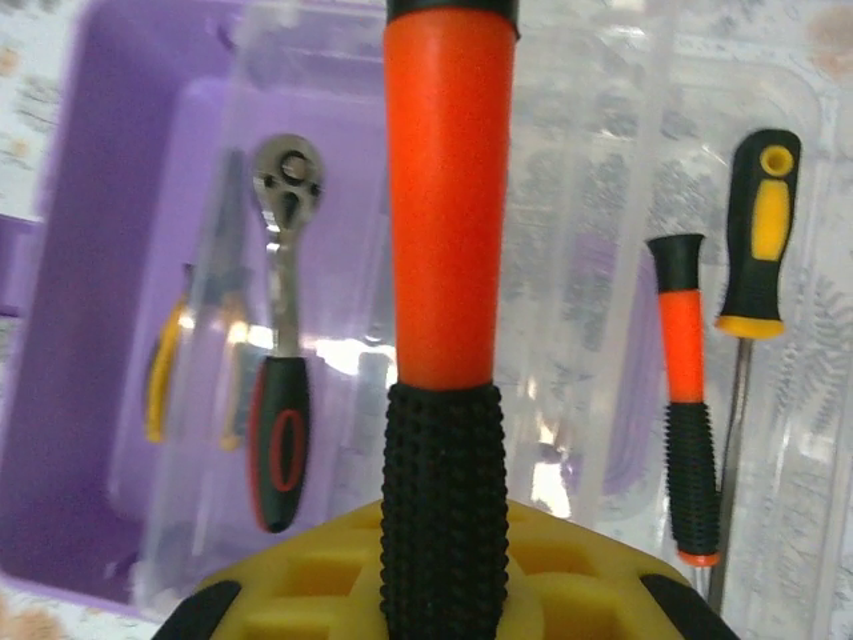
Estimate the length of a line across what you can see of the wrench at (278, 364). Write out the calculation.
Physical span ≈ 14.7 cm
Endpoints: (270, 532), (290, 135)
Span in the image = √((290 - 270)² + (532 - 135)²) = 398 px
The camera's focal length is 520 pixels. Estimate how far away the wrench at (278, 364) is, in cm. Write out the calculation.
Distance = focal length · physical span / span in the image = 520 · 14.7 / 398 = 19.2 cm
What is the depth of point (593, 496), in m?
0.264
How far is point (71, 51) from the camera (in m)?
0.228
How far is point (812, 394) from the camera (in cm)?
25.5
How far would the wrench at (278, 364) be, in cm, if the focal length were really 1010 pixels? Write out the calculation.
Distance = focal length · physical span / span in the image = 1010 · 14.7 / 398 = 37.3 cm
